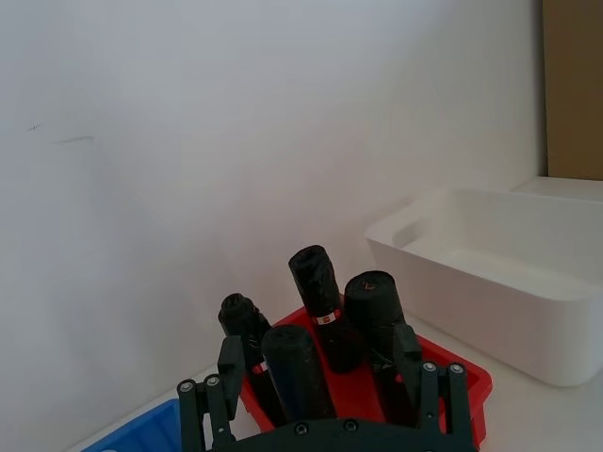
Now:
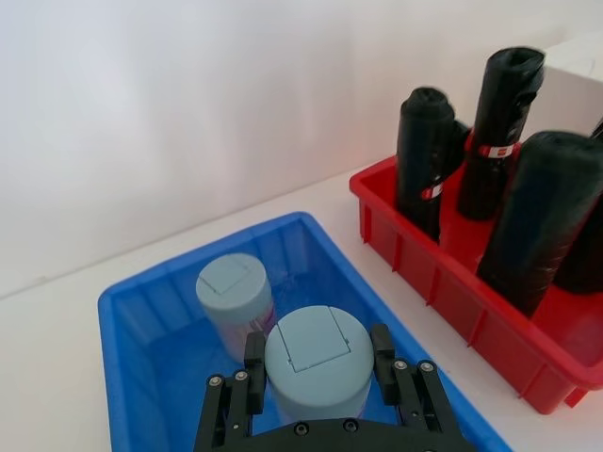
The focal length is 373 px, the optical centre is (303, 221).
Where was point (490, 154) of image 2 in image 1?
[319, 323]
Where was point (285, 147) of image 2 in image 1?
[186, 338]
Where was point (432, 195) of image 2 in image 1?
[263, 369]
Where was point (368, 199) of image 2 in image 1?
hidden
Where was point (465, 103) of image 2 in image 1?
[346, 266]
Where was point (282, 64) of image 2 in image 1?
[167, 280]
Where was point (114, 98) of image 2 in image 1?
[33, 334]
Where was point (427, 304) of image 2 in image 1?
out of view
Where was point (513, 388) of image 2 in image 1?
out of view
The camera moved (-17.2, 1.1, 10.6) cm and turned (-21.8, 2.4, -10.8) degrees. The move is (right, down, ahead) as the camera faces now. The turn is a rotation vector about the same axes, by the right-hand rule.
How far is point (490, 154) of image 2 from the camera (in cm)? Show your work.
Match in image 1: (319, 323)
Lens distortion: small
Without the rotation = (319, 323) rotated by (21.8, -2.4, 10.8) degrees = (297, 179)
Parallax in x = 297 - 490 = -193 px
Pixels from centre = 297 - 303 = -6 px
Depth = (focal length × move right - pixels from centre × move ahead) / parallax = (373 × (-17.2) - (-6) × 10.6) / (-193) = (-6415.6 - (-63.6)) / (-193) = -6352 / (-193) = 32.9 cm
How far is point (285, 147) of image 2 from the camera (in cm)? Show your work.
Match in image 1: (186, 338)
Lens distortion: small
Without the rotation = (186, 338) rotated by (21.8, -2.4, 10.8) degrees = (166, 169)
Parallax in x = 166 - 285 = -119 px
Pixels from centre = 166 - 303 = -137 px
Depth = (focal length × move right - pixels from centre × move ahead) / parallax = (373 × (-17.2) - (-137) × 10.6) / (-119) = (-6415.6 - (-1452.2)) / (-119) = -4963.4 / (-119) = 41.7 cm
